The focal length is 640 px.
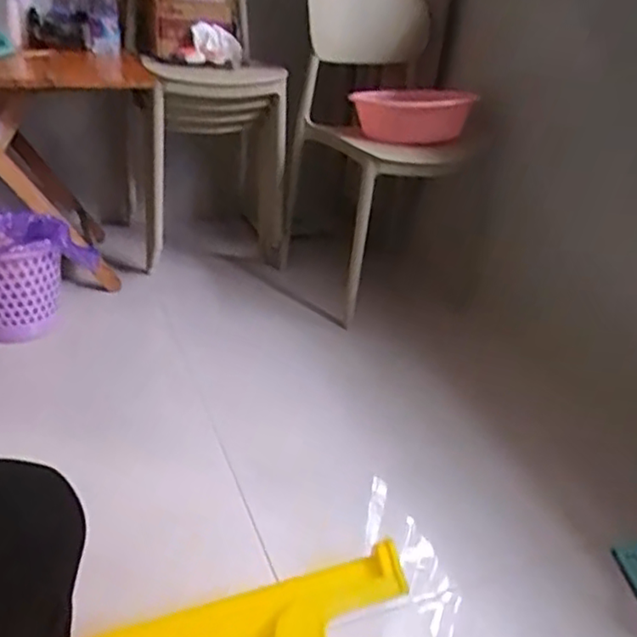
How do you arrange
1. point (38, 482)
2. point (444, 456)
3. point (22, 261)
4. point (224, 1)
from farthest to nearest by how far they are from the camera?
point (444, 456), point (224, 1), point (22, 261), point (38, 482)

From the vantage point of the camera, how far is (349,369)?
1.604 m

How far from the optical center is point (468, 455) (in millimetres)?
1534

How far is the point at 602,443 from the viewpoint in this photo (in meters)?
1.471

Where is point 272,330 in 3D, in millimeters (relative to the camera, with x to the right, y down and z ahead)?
(-120, 32, 1658)

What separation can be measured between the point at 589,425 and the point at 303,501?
2.345 ft

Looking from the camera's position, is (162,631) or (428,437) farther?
(428,437)

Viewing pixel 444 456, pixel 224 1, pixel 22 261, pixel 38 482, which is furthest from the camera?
pixel 444 456

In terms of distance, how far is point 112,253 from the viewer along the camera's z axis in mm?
1746

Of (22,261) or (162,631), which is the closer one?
(162,631)

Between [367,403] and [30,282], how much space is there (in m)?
0.825

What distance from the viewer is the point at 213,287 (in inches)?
66.76

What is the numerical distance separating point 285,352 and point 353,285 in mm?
268

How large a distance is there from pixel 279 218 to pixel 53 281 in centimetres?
61.6

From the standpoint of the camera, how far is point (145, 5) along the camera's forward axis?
143.4 centimetres

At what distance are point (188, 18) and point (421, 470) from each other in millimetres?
1189

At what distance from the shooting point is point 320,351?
1.610 metres

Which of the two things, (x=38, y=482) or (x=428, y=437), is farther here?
(x=428, y=437)

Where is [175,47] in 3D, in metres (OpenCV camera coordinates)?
(-0.328, -0.619, 1.464)

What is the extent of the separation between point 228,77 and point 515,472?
1127mm

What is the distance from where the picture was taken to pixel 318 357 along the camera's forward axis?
161.7cm

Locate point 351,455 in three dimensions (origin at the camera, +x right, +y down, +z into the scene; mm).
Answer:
(83, 348, 1622)

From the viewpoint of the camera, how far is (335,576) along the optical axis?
0.537 meters
